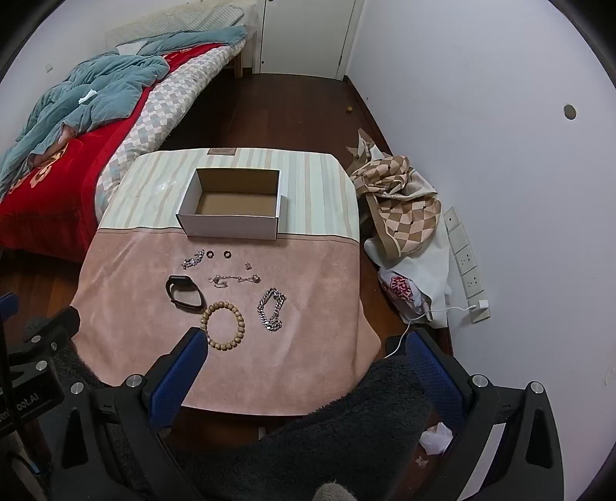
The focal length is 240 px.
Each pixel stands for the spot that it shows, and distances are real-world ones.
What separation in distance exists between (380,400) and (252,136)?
1410mm

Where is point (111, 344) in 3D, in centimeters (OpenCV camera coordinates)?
(-34.3, 14.5, 29.3)

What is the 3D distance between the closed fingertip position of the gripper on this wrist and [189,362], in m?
0.067

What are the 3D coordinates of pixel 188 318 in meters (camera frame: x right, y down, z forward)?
(-0.194, 0.092, 0.346)

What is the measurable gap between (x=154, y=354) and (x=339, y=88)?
2.372 metres

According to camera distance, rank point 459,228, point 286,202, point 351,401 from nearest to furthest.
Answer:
point 351,401, point 286,202, point 459,228

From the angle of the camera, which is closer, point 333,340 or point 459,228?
point 333,340

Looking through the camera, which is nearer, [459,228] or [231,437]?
[231,437]

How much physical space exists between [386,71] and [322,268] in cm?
152.4

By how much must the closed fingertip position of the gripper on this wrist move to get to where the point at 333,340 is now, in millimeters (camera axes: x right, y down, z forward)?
(43, 91, 239)

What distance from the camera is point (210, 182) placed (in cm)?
44.0

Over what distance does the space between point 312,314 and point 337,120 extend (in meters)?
1.532

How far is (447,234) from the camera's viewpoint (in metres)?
0.804

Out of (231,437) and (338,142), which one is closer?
(231,437)

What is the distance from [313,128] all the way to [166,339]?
145.2 centimetres

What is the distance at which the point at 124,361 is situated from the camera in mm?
287

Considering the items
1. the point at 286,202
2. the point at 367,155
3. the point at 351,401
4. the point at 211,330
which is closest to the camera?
the point at 351,401

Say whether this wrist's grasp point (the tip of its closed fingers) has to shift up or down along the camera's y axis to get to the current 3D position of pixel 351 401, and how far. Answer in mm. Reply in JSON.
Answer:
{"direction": "down", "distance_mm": 163}

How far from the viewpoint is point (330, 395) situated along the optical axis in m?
0.326

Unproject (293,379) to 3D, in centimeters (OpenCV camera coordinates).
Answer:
(-2.0, 17.9, 33.1)

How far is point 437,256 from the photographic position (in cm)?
78.9

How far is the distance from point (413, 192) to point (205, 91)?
1.862 meters

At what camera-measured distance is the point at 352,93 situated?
5.600 feet

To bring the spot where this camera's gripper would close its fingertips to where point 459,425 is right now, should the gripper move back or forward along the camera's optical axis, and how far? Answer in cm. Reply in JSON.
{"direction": "back", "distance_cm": 7.7}

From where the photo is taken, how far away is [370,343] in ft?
1.326

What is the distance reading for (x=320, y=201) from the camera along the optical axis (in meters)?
0.492

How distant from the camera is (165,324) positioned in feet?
1.096
